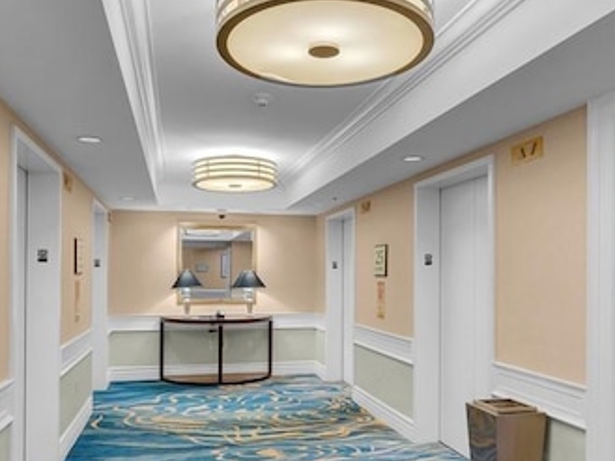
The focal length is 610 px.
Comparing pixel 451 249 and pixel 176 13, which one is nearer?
pixel 176 13

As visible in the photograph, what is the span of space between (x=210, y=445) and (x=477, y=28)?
3.75 m

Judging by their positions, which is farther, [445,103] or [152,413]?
[152,413]

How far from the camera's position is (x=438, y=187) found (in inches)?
202

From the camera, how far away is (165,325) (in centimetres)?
793

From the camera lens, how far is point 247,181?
18.5 ft

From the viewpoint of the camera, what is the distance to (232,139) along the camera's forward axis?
544 centimetres

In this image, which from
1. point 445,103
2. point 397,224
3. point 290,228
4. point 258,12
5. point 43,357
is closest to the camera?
point 258,12

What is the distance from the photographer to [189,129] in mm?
5111

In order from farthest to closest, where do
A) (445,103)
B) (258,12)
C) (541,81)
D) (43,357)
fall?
1. (43,357)
2. (445,103)
3. (541,81)
4. (258,12)

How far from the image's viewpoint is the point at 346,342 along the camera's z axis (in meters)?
7.90

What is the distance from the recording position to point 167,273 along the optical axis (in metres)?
8.18

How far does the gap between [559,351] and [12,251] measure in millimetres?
2934

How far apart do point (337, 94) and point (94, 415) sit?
402cm

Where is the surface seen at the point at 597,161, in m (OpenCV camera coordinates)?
(1.39, -0.32, 2.93)

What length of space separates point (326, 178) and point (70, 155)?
2298mm

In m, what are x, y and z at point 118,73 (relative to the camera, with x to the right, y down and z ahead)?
(-0.80, -0.66, 2.66)

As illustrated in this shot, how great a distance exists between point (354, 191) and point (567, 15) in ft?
13.1

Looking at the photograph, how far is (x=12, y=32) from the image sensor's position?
7.37 ft

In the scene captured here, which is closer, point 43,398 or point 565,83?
point 565,83

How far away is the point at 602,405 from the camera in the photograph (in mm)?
2805

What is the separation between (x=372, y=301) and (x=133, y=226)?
11.9 ft

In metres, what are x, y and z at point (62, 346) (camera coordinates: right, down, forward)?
(-1.85, 0.88, 4.54)
